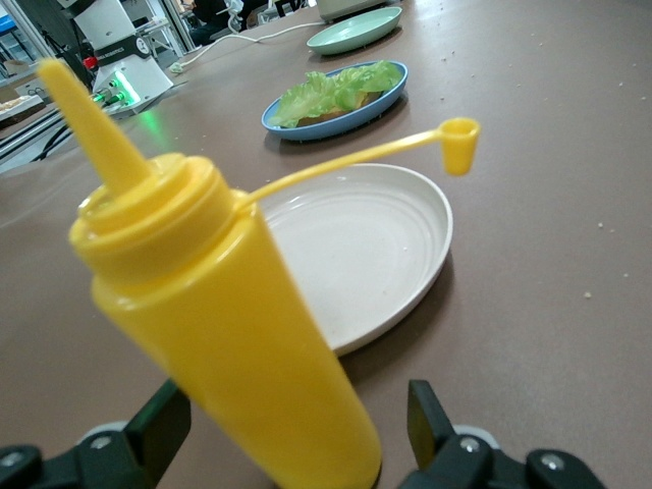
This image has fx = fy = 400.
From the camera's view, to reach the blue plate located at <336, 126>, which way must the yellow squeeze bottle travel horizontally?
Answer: right
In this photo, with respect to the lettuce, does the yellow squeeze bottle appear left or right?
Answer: left
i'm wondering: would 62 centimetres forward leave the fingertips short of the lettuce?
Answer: nope
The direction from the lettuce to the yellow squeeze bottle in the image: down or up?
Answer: down
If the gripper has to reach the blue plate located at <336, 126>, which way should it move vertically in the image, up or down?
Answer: up
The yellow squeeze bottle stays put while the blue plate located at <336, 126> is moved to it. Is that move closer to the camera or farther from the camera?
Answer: closer
